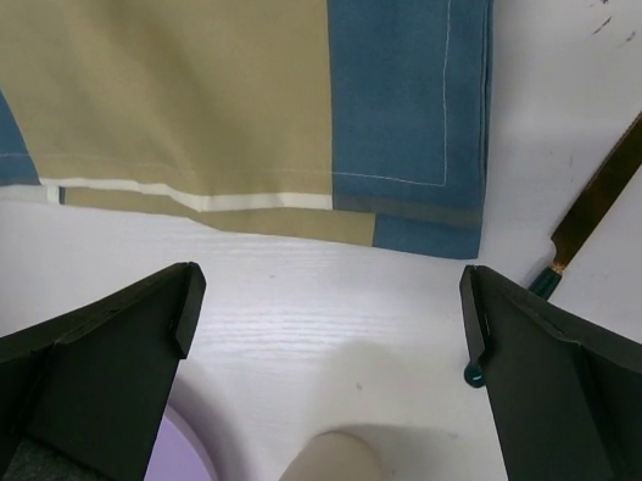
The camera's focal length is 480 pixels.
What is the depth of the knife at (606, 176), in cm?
25.5
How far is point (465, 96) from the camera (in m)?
0.237
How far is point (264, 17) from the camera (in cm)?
23.7
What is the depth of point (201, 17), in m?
0.241
